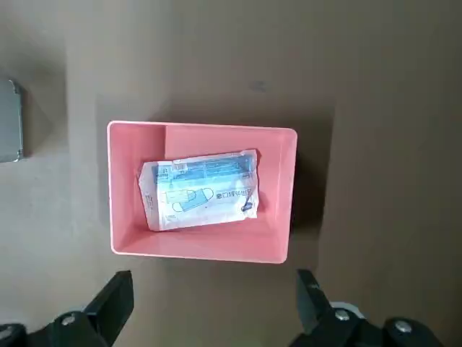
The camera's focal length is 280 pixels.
Q1. How far does the hand have to reach forward to get level with the pink box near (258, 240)?
A1. Estimated 41 cm.

Q2. gripper to the pink box: go left or go right?
A2. Right, I think.

